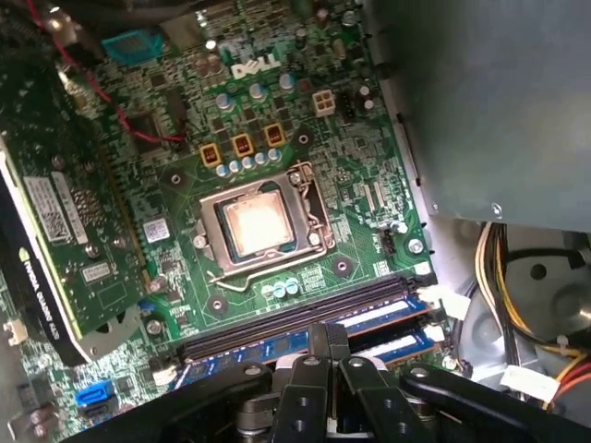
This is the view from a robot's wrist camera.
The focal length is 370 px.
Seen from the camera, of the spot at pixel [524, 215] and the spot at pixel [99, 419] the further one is the spot at pixel [99, 419].
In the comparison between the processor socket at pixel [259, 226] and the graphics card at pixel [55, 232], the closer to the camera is the graphics card.
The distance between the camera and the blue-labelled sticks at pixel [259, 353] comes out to 198 millimeters.
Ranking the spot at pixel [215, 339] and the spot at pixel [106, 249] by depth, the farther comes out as the spot at pixel [215, 339].
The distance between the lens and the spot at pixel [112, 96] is 201 millimeters.
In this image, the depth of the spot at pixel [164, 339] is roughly 211 millimeters.
